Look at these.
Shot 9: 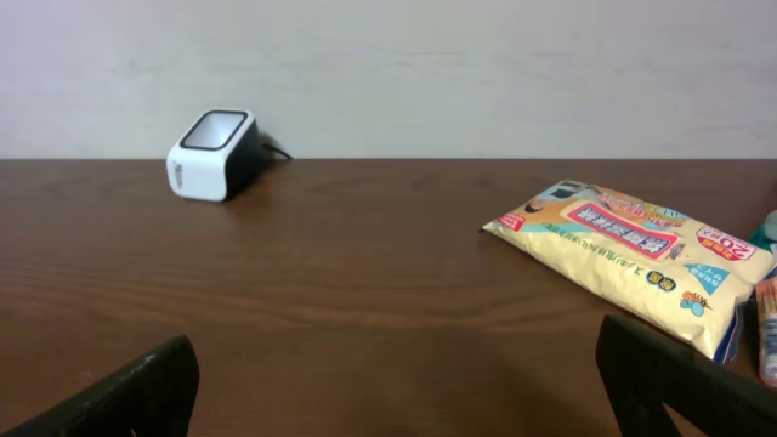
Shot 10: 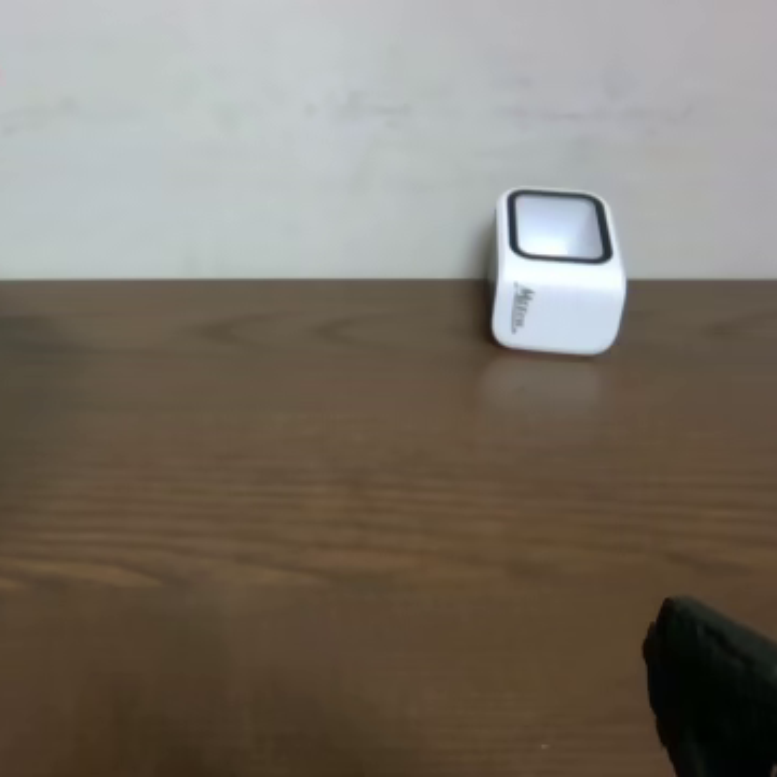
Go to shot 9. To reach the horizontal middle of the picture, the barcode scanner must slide right.
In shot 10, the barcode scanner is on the right.
